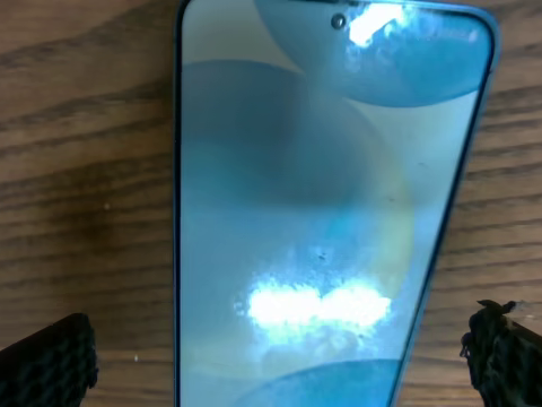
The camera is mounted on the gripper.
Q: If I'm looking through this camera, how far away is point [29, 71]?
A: Approximately 9.7 cm
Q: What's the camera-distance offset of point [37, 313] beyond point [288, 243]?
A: Approximately 2.1 cm
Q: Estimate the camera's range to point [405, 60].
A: Approximately 8.5 cm
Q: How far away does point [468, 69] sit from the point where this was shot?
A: Approximately 8.5 cm
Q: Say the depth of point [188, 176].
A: Approximately 9.8 cm
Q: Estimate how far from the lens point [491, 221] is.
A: Approximately 10.9 cm
